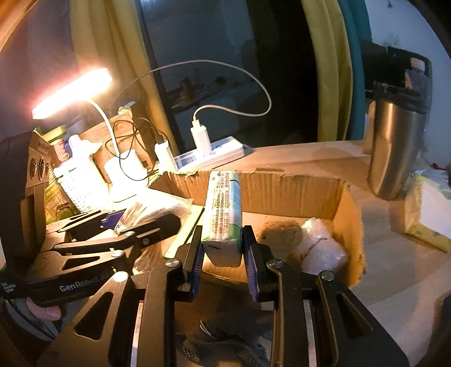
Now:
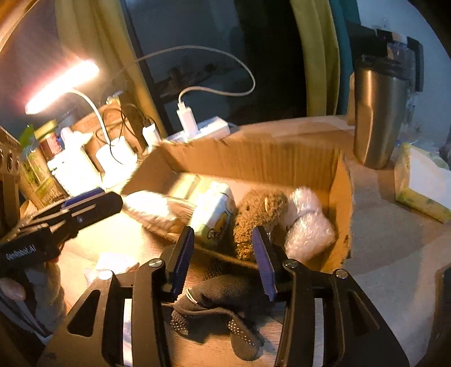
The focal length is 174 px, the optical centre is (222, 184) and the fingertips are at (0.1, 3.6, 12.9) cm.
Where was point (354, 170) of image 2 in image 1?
[365, 201]
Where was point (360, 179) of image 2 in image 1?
[371, 211]
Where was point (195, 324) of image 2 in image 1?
[207, 353]
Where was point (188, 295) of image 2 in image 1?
[202, 327]
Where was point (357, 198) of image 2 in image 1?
[366, 230]
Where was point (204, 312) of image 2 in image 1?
[217, 343]
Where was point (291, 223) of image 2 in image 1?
[305, 252]
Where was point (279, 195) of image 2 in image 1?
[294, 225]
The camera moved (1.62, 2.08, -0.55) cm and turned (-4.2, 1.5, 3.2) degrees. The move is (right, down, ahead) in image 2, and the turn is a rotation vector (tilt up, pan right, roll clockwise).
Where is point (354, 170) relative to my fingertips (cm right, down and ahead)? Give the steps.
Same point in image 1: (365, 201)
Lens distortion: too large to triangulate
Depth ≈ 21.2 cm
Right of the camera ≈ 20.4 cm
Down from the camera ≈ -2.3 cm
From the fingertips = (right, down, depth) - fingertips = (20.4, -2.3, 21.2) - (0.1, 3.6, 12.9) = (20.3, -5.9, 8.3) cm
Between the fingers? no
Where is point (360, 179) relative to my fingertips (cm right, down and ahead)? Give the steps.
Same point in image 1: (371, 211)
Lens distortion: too large to triangulate
Depth ≈ 19.6 cm
Right of the camera ≈ 20.2 cm
Down from the camera ≈ -0.7 cm
From the fingertips = (right, down, depth) - fingertips = (20.2, -0.7, 19.6) - (0.1, 3.6, 12.9) = (20.1, -4.3, 6.7) cm
Between the fingers? no
